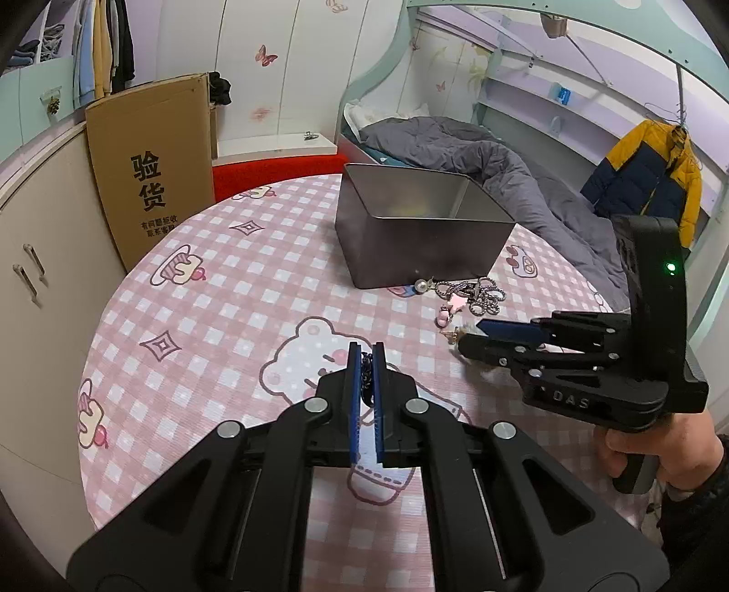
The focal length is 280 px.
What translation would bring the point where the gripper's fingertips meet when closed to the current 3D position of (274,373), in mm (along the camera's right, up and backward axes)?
(-57, -22, -31)

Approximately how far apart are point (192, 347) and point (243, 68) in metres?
1.59

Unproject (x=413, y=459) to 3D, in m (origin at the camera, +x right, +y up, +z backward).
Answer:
(0.013, -0.049, -0.066)

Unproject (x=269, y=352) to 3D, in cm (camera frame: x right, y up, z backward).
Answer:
(-6.3, -4.6, -17.1)

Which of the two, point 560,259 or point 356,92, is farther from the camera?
point 356,92

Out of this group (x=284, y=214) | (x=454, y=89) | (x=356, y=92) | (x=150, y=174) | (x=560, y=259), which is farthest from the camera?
(x=454, y=89)

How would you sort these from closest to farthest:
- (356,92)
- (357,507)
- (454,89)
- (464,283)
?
1. (357,507)
2. (464,283)
3. (356,92)
4. (454,89)

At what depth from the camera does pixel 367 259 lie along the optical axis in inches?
8.19

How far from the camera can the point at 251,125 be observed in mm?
1341

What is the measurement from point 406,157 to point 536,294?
3.805 ft

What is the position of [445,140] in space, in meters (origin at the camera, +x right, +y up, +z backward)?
(0.413, 0.737, -1.310)

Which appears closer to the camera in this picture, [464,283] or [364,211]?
[364,211]

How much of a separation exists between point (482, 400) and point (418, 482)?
0.07 metres

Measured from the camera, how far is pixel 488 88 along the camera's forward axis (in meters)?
1.72

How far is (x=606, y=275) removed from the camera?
0.67 m

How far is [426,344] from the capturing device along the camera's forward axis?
0.20 m

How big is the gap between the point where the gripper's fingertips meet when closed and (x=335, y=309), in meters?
0.08

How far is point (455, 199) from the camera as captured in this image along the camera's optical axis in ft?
0.99

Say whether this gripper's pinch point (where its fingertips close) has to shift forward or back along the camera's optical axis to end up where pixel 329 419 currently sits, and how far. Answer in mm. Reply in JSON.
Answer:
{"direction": "back", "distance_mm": 53}

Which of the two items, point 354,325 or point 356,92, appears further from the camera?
point 356,92

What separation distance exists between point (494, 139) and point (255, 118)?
1438mm

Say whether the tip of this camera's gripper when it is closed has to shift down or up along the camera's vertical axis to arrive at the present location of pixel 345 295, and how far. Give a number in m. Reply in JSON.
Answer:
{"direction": "up", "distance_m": 0.024}

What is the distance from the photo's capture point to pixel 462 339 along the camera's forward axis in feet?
0.62

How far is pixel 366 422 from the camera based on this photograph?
15.1cm

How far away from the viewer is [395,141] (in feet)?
4.29

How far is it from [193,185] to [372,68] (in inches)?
50.56

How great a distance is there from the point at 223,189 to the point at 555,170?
2.02m
